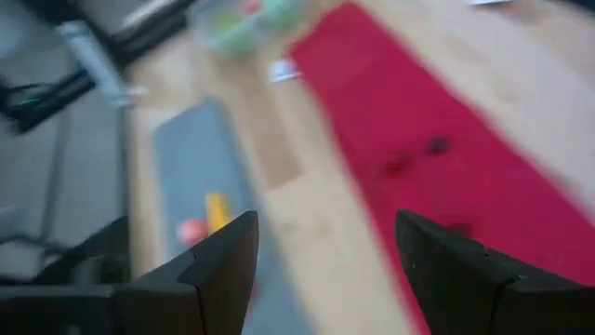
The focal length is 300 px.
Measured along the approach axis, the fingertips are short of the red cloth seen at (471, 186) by 134 mm.
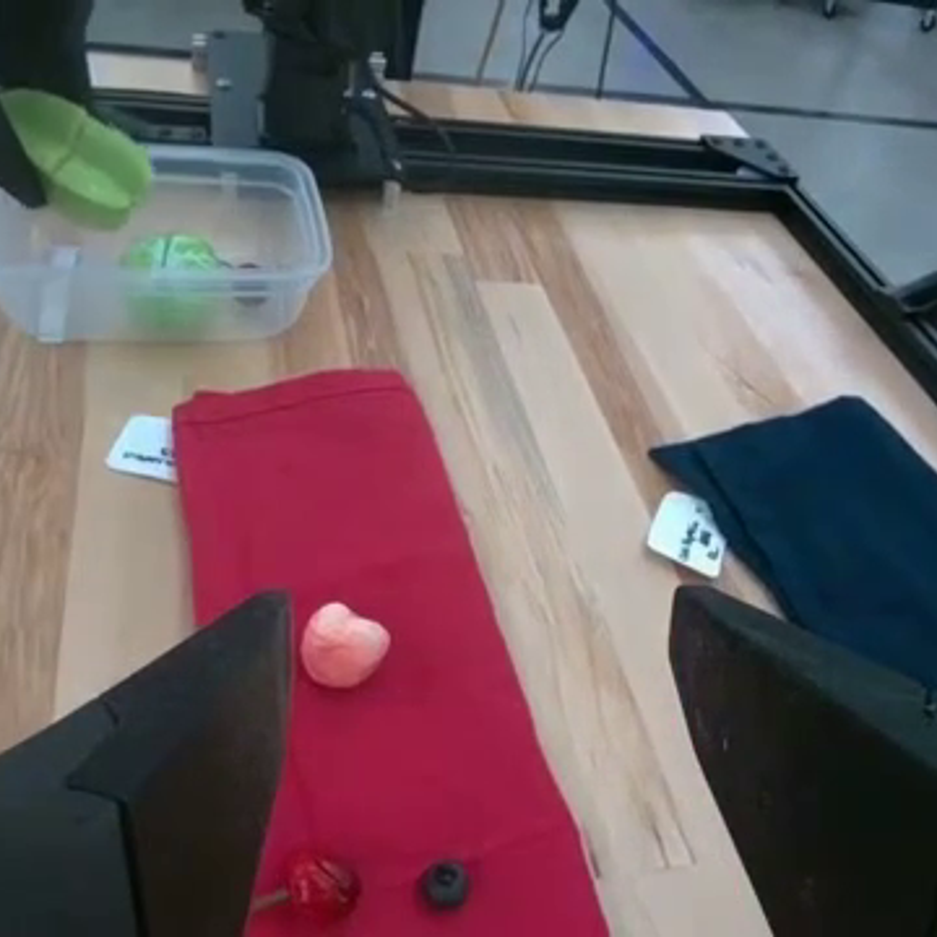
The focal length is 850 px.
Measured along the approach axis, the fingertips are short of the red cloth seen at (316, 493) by 248 mm.
